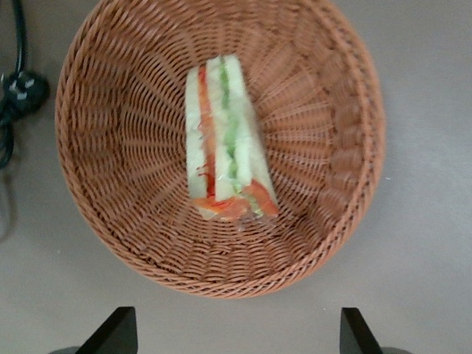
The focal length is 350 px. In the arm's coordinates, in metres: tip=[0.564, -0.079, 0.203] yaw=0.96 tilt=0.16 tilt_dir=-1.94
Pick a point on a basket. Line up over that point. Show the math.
Basket: at (345, 99)
Where the gripper would land: (282, 215)
Gap right in the image ≈ 0.056 m
Gap up in the image ≈ 0.109 m
Image right, in the arm's axes = (cos(yaw), sin(yaw)) = (cos(0.96), sin(0.96)) = (0.574, 0.819)
Image up, in the arm's axes = (-sin(yaw), cos(yaw)) = (-0.819, 0.574)
Move = gap right × image right + gap up × image up = 0.056 × (0.574, 0.819) + 0.109 × (-0.819, 0.574) = (-0.057, 0.108) m
Target = tip + move = (0.564, -0.079) + (-0.057, 0.108) = (0.507, 0.029) m
Length of the move = √((-0.057)² + 0.108²) = 0.122 m
Lined up before the move (within 0.02 m)? 0.122 ≥ 0.02, so no
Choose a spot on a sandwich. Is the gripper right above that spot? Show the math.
Sandwich: at (224, 143)
Where the gripper would land: (282, 215)
Gap right in the image ≈ -0.032 m
Gap up in the image ≈ 0.075 m
Image right, in the arm's axes = (cos(yaw), sin(yaw)) = (cos(0.96), sin(0.96)) = (0.574, 0.819)
Image up, in the arm's axes = (-sin(yaw), cos(yaw)) = (-0.819, 0.574)
Move = gap right × image right + gap up × image up = -0.032 × (0.574, 0.819) + 0.075 × (-0.819, 0.574) = (-0.080, 0.017) m
Target = tip + move = (0.564, -0.079) + (-0.080, 0.017) = (0.484, -0.062) m
Length of the move = √((-0.080)² + 0.017²) = 0.082 m
Lined up (within 0.02 m)? 0.082 ≥ 0.02, so no
